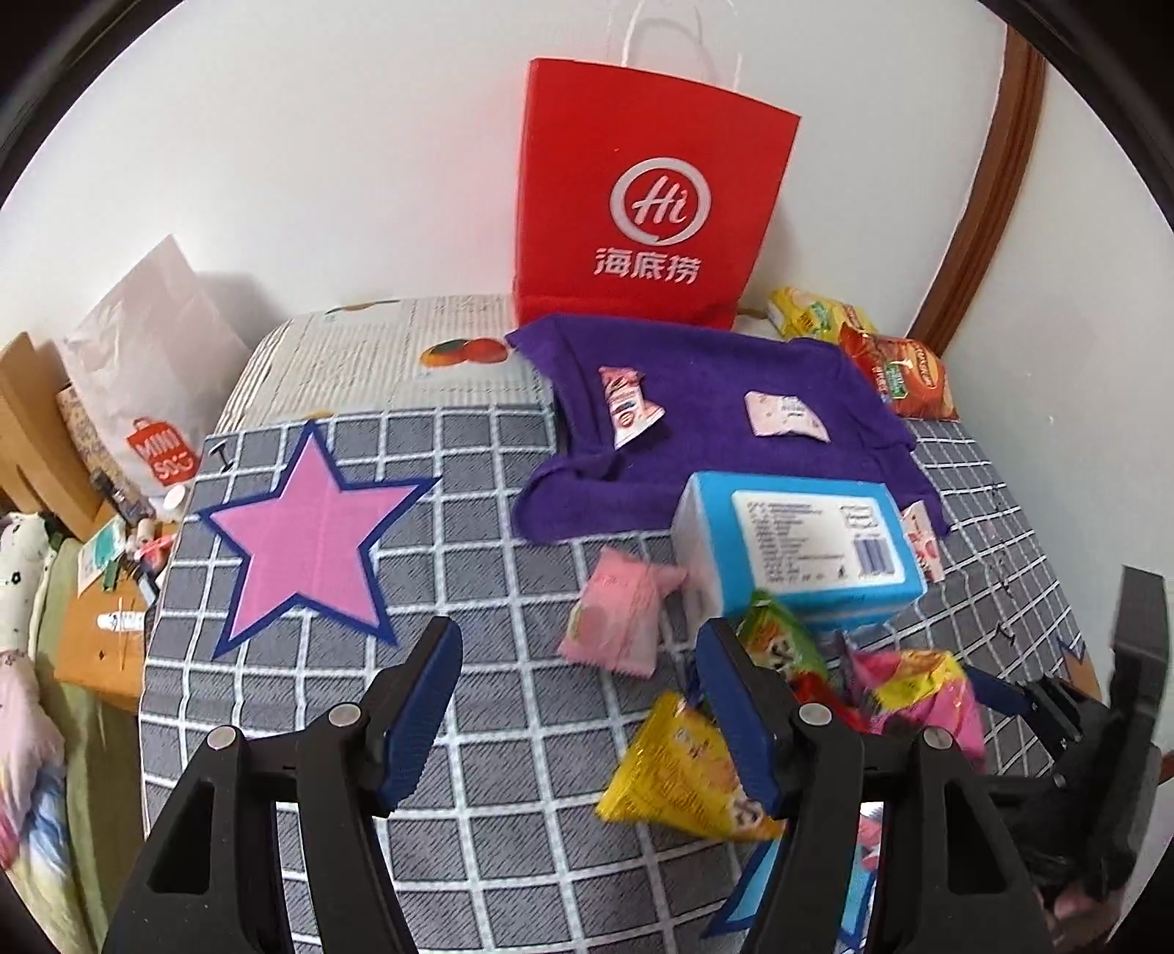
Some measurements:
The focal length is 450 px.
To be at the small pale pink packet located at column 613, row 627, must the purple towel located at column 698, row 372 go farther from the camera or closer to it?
Closer.
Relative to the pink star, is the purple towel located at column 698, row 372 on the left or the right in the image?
Right.
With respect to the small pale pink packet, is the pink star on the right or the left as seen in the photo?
Left.
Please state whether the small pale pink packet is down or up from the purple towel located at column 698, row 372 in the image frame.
Down.
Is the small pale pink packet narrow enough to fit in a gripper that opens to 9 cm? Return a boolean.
True
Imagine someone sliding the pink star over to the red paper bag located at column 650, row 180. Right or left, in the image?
Right.
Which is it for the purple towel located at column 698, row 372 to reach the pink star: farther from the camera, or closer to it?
Closer.
